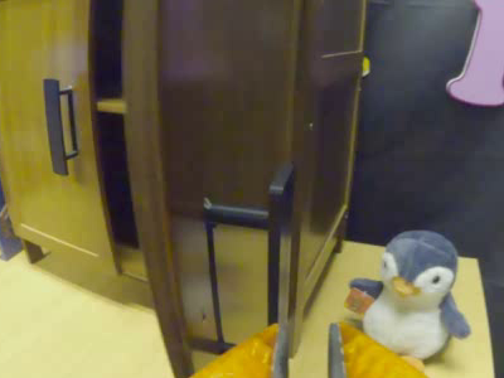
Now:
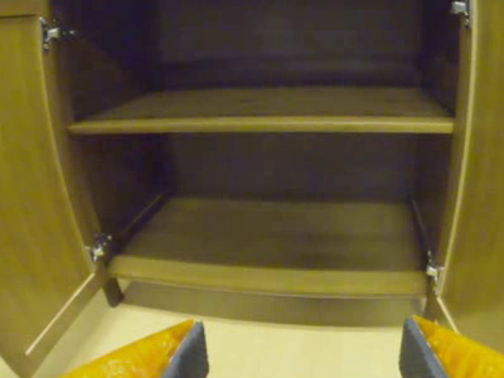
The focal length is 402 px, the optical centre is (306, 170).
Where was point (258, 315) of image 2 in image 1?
[121, 294]
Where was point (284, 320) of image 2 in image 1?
[148, 308]
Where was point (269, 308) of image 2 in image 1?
[144, 293]
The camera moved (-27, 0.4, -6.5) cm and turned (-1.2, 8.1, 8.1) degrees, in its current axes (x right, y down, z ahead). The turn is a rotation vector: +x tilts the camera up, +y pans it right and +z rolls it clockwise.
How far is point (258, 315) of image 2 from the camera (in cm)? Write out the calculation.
Same point in image 1: (121, 294)
Lens distortion: too large to triangulate
Depth by eye ~ 64.5 cm
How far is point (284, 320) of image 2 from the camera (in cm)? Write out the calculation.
Same point in image 1: (148, 308)
Lens distortion: too large to triangulate
Depth by eye ~ 63.1 cm
